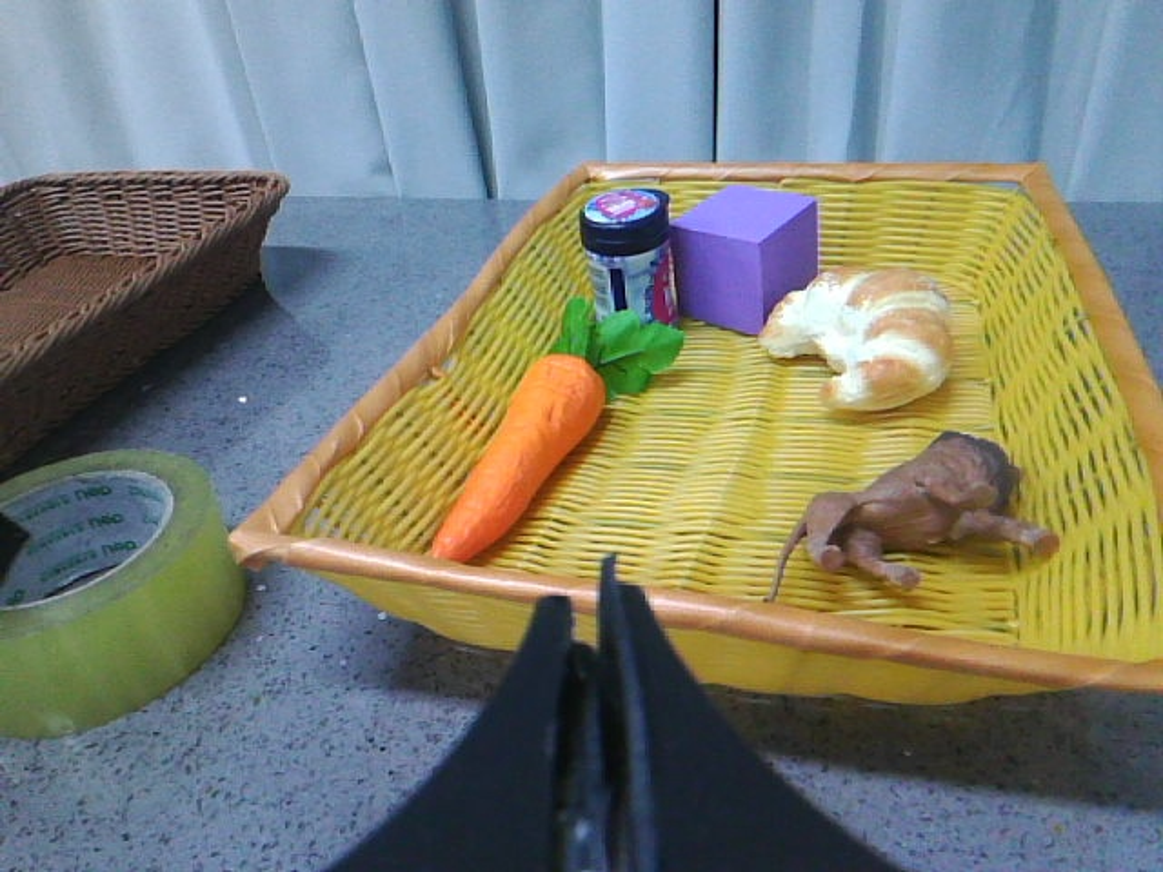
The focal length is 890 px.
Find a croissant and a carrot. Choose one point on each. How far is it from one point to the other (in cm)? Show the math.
Croissant: at (874, 322), depth ≈ 43.5 cm
Carrot: at (607, 358), depth ≈ 46.3 cm
Gap across the image ≈ 12.9 cm
Depth gap = 46.3 - 43.5 = 2.8 cm
Distance = sqrt(gap across the image^2 + depth gap^2) = sqrt(12.9^2 + 2.8^2) = 13.2 cm
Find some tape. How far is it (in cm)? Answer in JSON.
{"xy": [122, 589], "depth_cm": 31.1}
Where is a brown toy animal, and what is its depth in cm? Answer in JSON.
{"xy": [951, 495], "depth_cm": 33.1}
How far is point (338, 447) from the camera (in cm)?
34.3
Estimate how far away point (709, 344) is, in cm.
51.4
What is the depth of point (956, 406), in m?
0.436
